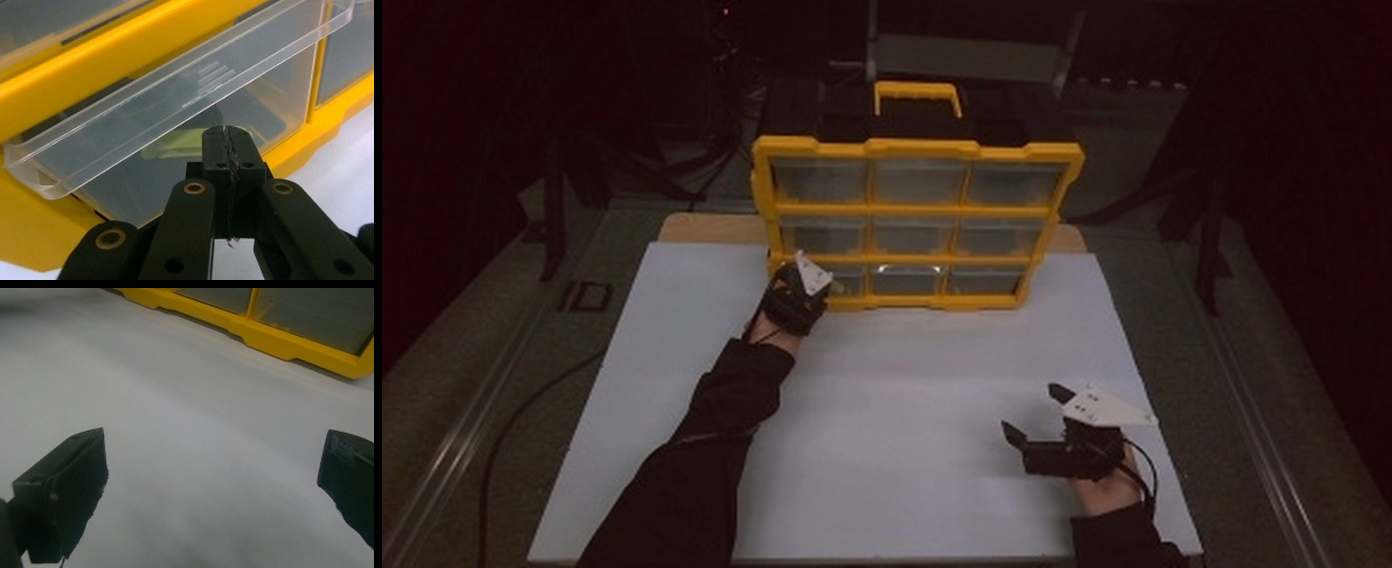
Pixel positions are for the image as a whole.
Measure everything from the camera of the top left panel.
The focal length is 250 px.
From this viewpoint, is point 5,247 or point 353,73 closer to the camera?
point 5,247

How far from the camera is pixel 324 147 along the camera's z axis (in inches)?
6.28

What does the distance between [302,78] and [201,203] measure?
0.086 meters

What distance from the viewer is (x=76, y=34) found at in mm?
62

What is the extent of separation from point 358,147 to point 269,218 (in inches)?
4.85

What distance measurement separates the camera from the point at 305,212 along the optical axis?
0.203ft

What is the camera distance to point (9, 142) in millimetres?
66

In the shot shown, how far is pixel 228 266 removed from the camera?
133mm

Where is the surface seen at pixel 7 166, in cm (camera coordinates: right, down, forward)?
(-4.4, 0.6, 6.4)

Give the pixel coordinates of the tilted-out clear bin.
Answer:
(174, 99)

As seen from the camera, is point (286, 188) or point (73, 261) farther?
point (286, 188)

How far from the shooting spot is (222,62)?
0.262 feet

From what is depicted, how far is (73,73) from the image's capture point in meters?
0.062

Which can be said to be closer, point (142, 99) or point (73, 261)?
point (73, 261)

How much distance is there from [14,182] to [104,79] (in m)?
0.035

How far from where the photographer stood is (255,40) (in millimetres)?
81

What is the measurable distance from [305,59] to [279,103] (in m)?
0.023

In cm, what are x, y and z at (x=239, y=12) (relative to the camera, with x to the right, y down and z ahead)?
(1.5, -3.8, 7.3)
